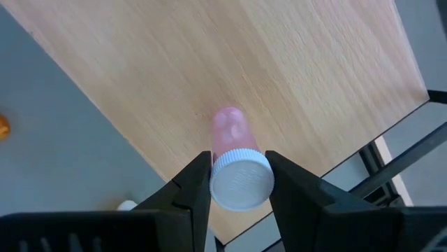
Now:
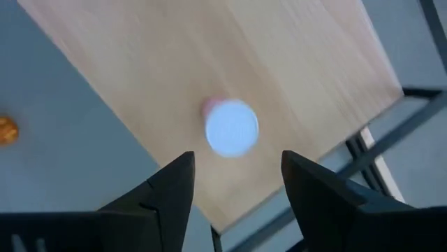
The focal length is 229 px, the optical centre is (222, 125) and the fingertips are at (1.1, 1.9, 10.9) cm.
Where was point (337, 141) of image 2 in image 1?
[353, 151]
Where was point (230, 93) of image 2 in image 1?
[237, 100]
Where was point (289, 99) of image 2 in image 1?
[303, 103]
